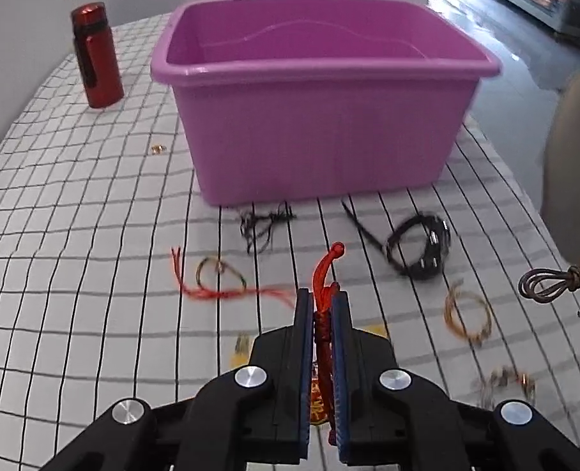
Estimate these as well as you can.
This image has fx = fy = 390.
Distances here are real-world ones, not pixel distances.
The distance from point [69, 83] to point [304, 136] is 624 mm.
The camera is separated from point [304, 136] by 388 mm.
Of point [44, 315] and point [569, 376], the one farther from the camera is point [44, 315].
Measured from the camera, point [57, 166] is 516 mm away.
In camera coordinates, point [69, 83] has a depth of 703 mm.
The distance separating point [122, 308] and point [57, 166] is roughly 294 mm.
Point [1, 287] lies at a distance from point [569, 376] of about 630 mm.
